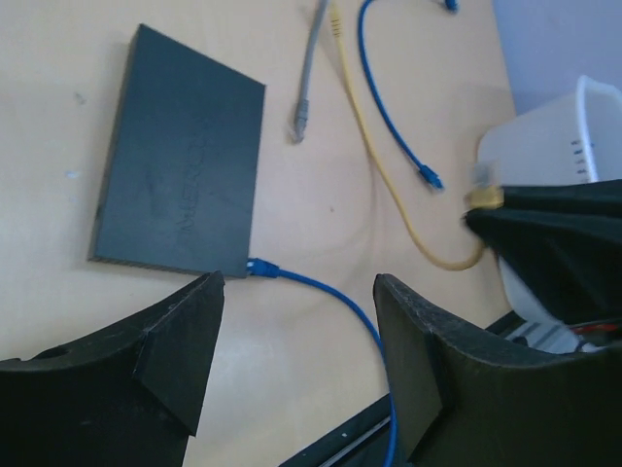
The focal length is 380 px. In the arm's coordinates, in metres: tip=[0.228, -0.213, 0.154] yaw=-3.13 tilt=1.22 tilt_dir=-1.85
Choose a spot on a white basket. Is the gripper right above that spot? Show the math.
White basket: at (567, 141)
Spot straight below the gripper: (174, 301)
Offset right in the image ~ 0.399 m
Offset up in the image ~ 0.191 m
Image right, in the arm's axes = (cos(yaw), sin(yaw)) = (cos(-3.13), sin(-3.13)) = (-1.000, -0.012)
Image up, in the arm's axes = (-sin(yaw), cos(yaw)) = (0.012, -1.000)
Move = offset right * image right + offset up * image up = 0.399 * (-1.000, -0.012) + 0.191 * (0.012, -1.000) = (-0.397, -0.196) m
Goal = tip + move = (0.228, -0.213) + (-0.397, -0.196) = (-0.169, -0.409) m
Distance to move = sqrt((-0.397)**2 + (-0.196)**2) = 0.443 m
Lined up (within 0.02 m)? 0.443 >= 0.02, so no
